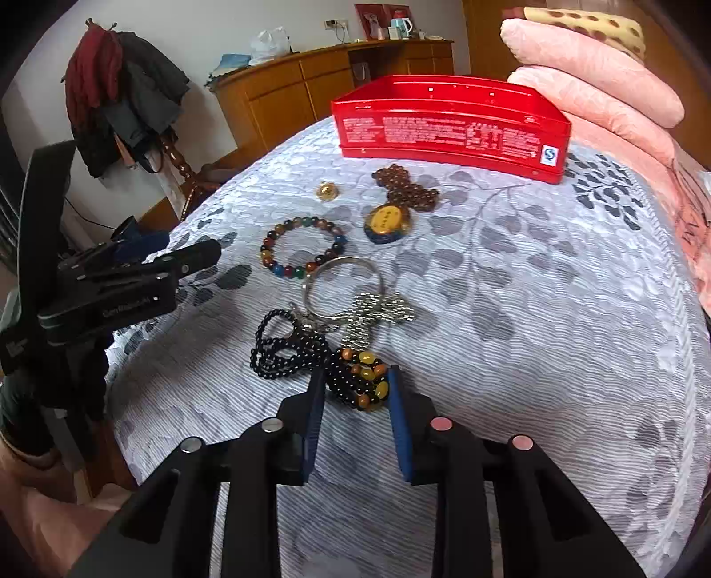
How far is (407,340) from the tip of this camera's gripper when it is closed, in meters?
0.032

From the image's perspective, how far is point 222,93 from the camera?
1.172m

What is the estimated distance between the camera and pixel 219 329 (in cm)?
16.3

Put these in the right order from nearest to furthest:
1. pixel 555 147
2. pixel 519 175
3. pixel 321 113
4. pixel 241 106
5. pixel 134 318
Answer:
pixel 134 318, pixel 555 147, pixel 519 175, pixel 241 106, pixel 321 113

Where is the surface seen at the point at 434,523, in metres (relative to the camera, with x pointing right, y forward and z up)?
(0.032, 0.081, -0.090)

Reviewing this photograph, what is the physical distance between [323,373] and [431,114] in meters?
0.236

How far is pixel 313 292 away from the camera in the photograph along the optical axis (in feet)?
0.545

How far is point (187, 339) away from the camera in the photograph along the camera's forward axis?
0.164 metres

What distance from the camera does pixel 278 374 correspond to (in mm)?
133

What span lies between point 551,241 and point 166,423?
285 mm

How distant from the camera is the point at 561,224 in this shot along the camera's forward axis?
0.165 m

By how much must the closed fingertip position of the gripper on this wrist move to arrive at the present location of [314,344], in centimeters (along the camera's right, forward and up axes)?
(-2.2, 1.0, 1.5)

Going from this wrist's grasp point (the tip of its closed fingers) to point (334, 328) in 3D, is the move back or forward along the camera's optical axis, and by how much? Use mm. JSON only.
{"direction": "forward", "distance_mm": 20}

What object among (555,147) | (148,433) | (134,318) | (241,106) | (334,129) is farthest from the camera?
(241,106)

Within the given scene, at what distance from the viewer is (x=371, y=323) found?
0.477ft

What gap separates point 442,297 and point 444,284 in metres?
0.010

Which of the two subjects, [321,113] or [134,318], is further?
[321,113]

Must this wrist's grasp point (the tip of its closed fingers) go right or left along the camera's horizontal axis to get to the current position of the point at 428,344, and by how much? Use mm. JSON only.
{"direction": "right", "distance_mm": 36}

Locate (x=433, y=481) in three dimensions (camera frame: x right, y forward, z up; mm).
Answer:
(22, 62, -49)

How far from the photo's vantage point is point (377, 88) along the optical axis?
313 mm

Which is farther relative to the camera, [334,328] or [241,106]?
[241,106]

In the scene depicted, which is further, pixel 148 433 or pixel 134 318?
pixel 148 433

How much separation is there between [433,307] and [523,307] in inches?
2.11

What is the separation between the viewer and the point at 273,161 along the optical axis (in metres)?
0.317

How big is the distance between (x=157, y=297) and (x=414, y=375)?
0.430 feet

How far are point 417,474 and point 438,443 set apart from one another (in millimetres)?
11

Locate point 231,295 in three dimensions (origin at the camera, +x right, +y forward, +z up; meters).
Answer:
(-0.088, 0.180, 0.005)
